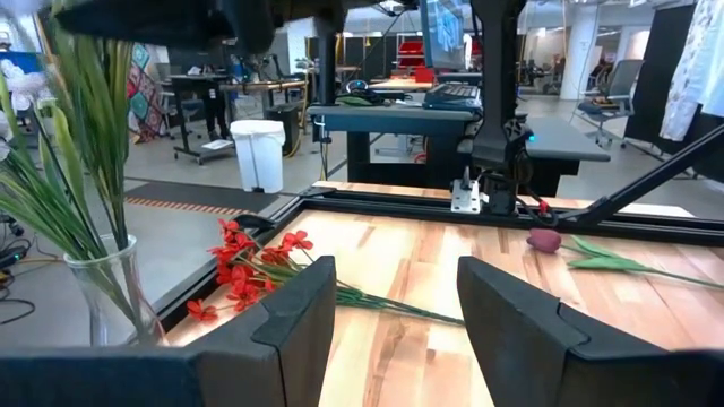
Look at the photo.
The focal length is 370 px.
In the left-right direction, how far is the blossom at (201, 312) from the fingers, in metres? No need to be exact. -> The horizontal offset in the image from the tool tip to the blossom at (201, 312) is 0.19 metres to the left.
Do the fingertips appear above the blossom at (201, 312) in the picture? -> Yes.
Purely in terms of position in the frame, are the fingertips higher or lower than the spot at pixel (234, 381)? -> The fingertips are higher in the frame.
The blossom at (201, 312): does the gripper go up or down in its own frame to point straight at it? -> In gripper coordinates, pointing straight at the blossom at (201, 312) requires the gripper to move down.
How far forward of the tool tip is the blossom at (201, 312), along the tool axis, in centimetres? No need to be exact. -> Only counting the approach direction, the blossom at (201, 312) is forward of the fingertip plane by 25 centimetres.
